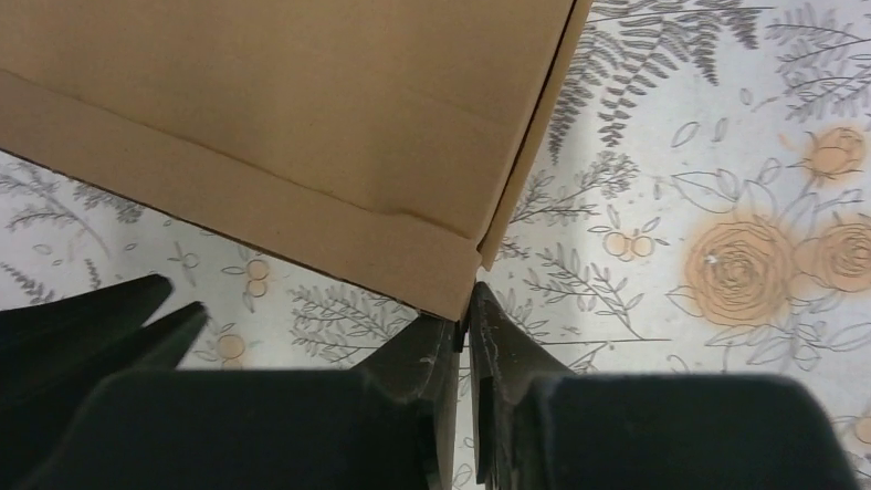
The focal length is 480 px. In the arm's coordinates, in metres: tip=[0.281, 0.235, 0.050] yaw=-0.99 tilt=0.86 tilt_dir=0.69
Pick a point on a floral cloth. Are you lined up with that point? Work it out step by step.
Floral cloth: at (719, 245)
Spot straight below the gripper: (465, 293)
Error right in the image: about 0.093 m
Error up in the image: about 0.013 m
Image right, in the arm's axes = (cos(yaw), sin(yaw)) = (cos(-0.99), sin(-0.99)) = (0.549, -0.836)
Image up, in the arm's axes = (-sin(yaw), cos(yaw)) = (0.836, 0.549)
Move = error right * image right + error up * image up = 0.093 * (0.549, -0.836) + 0.013 * (0.836, 0.549) = (0.062, -0.071) m
Goal = tip + move = (0.281, 0.235) + (0.062, -0.071) = (0.343, 0.164) m
Distance to move = sqrt(0.062^2 + (-0.071)^2) = 0.094 m
Lined up (within 0.02 m)? 0.094 >= 0.02, so no
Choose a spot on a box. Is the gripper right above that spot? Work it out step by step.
Box: at (308, 102)
Spot straight below the gripper: (465, 293)
Error right in the image: about -0.042 m
Error up in the image: about 0.056 m
Image right, in the arm's axes = (cos(yaw), sin(yaw)) = (cos(-0.99), sin(-0.99)) = (0.549, -0.836)
Image up, in the arm's axes = (-sin(yaw), cos(yaw)) = (0.836, 0.549)
Move = error right * image right + error up * image up = -0.042 * (0.549, -0.836) + 0.056 * (0.836, 0.549) = (0.024, 0.066) m
Goal = tip + move = (0.281, 0.235) + (0.024, 0.066) = (0.305, 0.301) m
Distance to move = sqrt(0.024^2 + 0.066^2) = 0.070 m
Lined up (within 0.02 m)? 0.070 >= 0.02, so no
